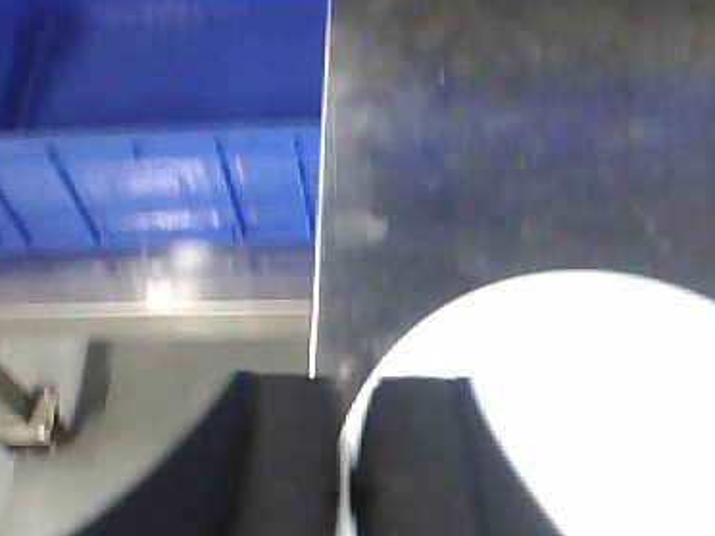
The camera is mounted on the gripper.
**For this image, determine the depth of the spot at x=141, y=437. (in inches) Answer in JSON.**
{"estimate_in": 49.3}

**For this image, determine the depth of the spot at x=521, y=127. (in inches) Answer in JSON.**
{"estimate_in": 17.0}

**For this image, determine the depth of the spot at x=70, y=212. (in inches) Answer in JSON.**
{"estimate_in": 33.9}

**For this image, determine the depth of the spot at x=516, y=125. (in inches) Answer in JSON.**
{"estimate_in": 17.0}

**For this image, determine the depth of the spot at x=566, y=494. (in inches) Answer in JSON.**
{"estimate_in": 13.6}

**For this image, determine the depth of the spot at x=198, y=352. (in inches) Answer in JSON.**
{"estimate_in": 51.5}

